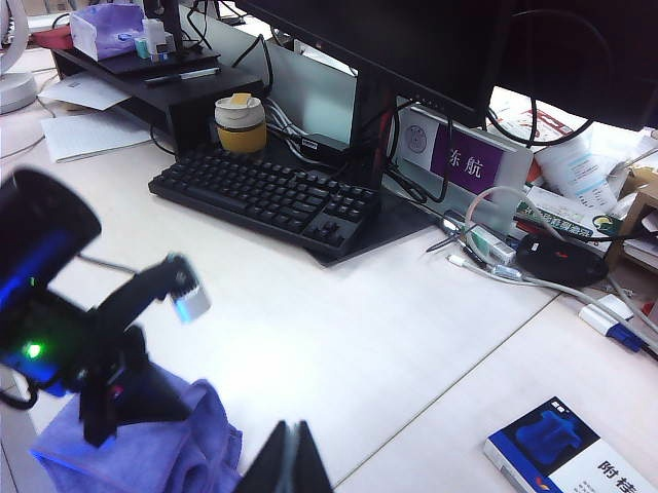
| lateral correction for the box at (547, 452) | right |
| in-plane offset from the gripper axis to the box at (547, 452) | right by 0.20 metres; down by 0.30 metres |
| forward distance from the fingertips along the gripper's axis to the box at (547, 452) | 0.21 metres |
